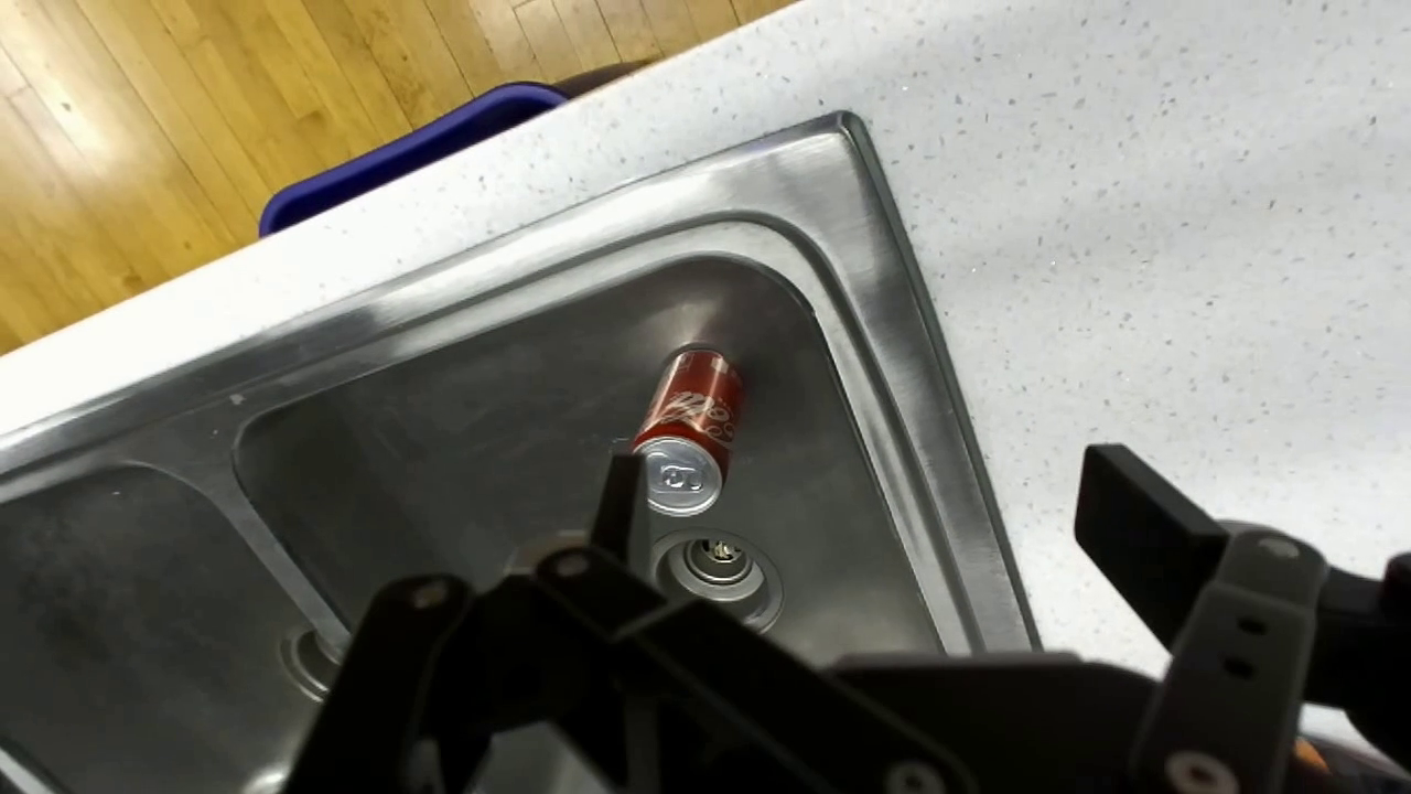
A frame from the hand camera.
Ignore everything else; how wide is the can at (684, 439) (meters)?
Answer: 0.050 meters.
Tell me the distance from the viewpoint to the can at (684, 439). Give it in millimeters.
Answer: 432 millimeters.
